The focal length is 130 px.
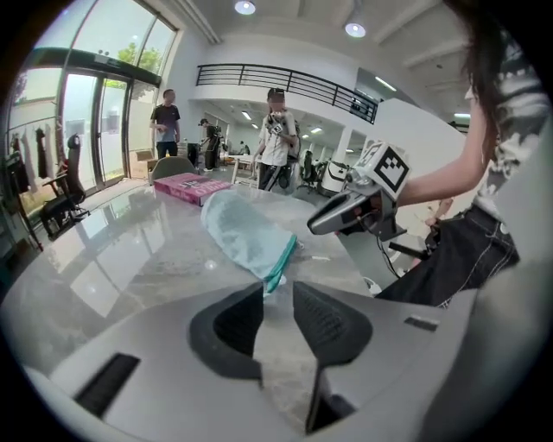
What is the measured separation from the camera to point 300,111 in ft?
10.864

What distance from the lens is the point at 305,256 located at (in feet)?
0.804

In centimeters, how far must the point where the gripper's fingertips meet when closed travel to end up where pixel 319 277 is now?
12.3

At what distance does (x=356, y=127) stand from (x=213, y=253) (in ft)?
16.287

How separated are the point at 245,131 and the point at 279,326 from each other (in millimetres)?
6260

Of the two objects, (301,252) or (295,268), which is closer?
(295,268)

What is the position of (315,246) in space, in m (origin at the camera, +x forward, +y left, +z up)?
(0.283, -0.087, -0.064)

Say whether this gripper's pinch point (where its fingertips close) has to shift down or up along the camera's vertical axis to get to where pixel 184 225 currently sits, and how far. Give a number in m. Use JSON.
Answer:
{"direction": "up", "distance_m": 0.038}

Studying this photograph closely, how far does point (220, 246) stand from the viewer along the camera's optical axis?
0.209 meters

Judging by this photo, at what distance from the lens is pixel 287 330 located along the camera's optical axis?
0.398 ft

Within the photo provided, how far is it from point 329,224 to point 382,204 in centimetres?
9.0

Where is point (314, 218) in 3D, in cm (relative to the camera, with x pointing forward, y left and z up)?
(23.9, -6.9, -0.1)

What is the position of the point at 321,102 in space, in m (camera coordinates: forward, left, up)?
(3.047, -1.351, 3.544)

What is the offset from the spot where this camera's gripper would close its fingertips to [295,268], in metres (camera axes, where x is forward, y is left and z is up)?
(0.102, -0.024, -0.033)

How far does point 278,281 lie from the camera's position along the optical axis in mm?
171

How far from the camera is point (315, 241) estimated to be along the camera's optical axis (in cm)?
30.0

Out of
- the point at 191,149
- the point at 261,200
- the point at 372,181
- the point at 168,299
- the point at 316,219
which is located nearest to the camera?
the point at 168,299

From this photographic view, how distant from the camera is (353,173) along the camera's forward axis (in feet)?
0.701

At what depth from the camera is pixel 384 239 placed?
19.8 cm

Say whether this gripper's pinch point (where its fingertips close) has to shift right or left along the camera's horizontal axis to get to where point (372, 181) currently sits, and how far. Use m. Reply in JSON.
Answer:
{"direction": "right", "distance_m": 0.139}

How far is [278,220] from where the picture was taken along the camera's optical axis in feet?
1.154

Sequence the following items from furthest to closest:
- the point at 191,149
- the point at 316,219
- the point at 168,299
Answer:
the point at 191,149, the point at 316,219, the point at 168,299

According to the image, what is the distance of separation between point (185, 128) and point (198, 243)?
16.330ft

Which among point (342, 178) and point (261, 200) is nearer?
point (261, 200)

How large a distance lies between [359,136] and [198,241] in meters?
5.210

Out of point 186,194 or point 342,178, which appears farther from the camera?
point 342,178

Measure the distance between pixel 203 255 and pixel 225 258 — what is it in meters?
0.036
